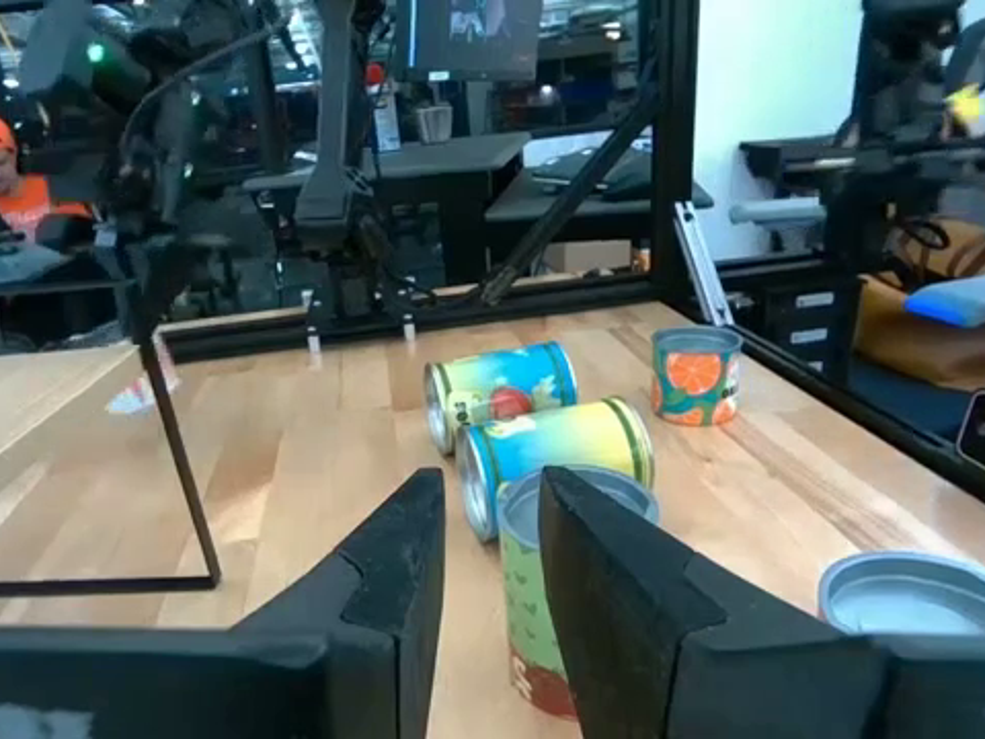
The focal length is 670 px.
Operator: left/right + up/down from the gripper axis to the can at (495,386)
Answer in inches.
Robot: right 1.5 in, then down 4.4 in
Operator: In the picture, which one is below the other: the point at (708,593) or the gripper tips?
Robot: the point at (708,593)
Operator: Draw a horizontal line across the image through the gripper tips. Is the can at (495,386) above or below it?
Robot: above
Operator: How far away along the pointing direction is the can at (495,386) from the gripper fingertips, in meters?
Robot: about 0.339 m
